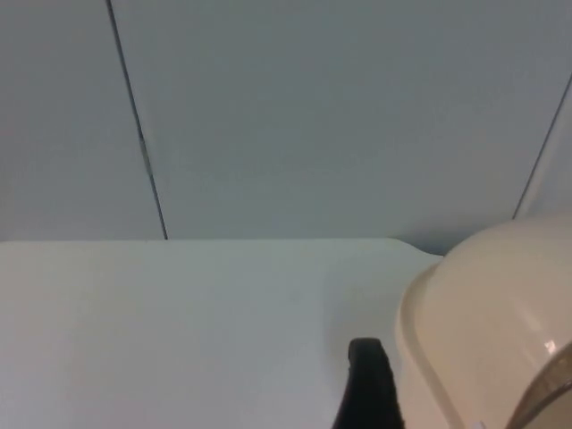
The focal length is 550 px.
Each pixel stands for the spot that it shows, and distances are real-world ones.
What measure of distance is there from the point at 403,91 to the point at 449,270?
20.3 centimetres

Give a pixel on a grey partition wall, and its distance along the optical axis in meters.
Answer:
(313,117), 0.516 meters

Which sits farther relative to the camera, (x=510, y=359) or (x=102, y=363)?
(x=102, y=363)

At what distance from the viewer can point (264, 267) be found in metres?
0.609

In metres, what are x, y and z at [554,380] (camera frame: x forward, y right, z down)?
(0.271, 0.130, 0.076)

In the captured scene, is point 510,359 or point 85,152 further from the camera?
point 85,152

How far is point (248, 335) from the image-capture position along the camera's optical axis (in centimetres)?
54.4

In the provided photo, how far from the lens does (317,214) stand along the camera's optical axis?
2.002ft

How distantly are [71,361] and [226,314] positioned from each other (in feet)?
0.498

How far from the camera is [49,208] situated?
0.595 metres

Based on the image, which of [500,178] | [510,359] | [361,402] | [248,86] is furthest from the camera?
[500,178]

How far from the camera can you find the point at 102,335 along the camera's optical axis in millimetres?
543

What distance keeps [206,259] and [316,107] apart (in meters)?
0.218

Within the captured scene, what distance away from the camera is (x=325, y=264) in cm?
61.3

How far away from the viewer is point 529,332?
28.7 cm

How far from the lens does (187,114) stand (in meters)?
0.510

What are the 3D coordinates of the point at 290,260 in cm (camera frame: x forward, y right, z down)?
(61.6, 0.0, 4.1)

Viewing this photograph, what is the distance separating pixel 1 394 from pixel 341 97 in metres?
0.407
